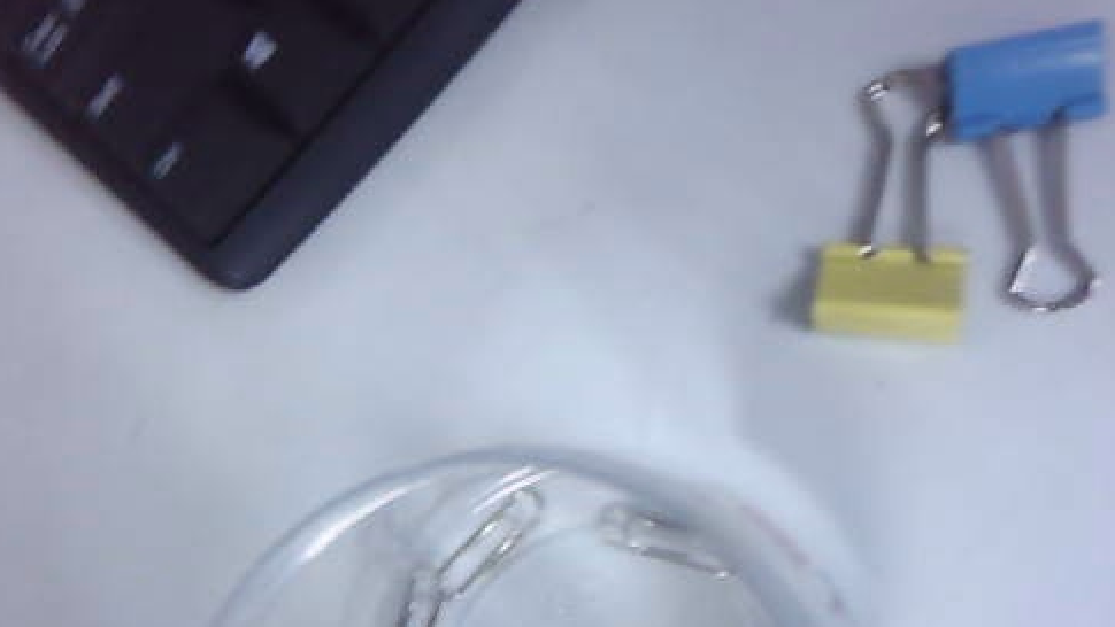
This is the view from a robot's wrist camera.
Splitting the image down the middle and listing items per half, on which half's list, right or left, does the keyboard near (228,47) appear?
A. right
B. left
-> B.
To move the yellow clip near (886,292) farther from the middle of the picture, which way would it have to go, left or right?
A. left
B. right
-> B.
